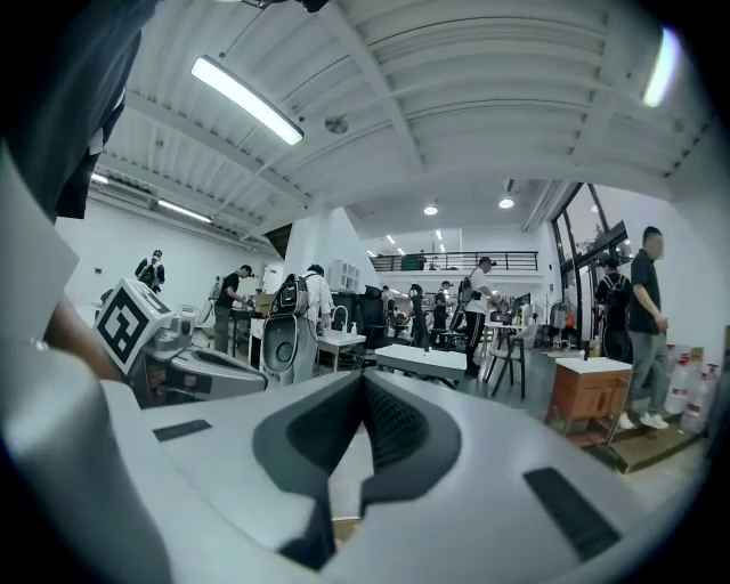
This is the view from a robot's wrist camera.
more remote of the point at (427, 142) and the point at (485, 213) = point at (485, 213)
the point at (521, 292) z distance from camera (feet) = 16.8
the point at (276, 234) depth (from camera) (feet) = 12.8
